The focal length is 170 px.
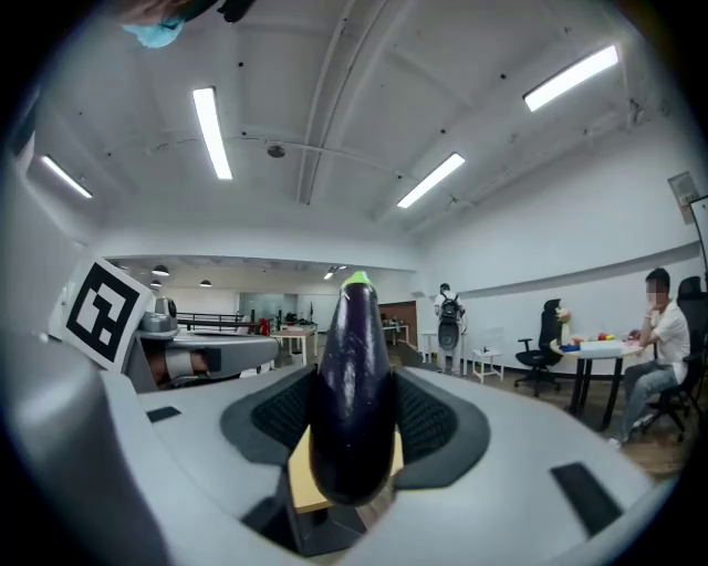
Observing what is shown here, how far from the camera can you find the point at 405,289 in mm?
4898

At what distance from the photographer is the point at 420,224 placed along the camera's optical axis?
3.803 meters

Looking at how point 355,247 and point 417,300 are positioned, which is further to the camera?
point 417,300

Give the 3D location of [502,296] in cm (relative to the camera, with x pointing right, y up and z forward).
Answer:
(262.4, -19.9, 245.5)

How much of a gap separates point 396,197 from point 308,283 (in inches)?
175.32

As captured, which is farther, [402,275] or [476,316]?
[402,275]

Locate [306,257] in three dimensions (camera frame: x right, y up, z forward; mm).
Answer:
(-985, 565, 3186)

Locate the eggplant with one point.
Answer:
[352, 387]

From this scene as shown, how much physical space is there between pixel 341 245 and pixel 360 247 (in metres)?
0.435

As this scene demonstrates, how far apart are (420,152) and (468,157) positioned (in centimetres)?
78.5

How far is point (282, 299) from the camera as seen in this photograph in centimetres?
600.2

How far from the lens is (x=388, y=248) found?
3936 millimetres

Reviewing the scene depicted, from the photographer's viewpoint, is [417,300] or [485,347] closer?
[485,347]

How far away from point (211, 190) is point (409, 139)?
384.2cm

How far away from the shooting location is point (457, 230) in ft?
10.610

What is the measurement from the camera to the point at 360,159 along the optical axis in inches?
73.41

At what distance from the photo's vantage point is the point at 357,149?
214.0 cm

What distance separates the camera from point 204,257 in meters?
2.497
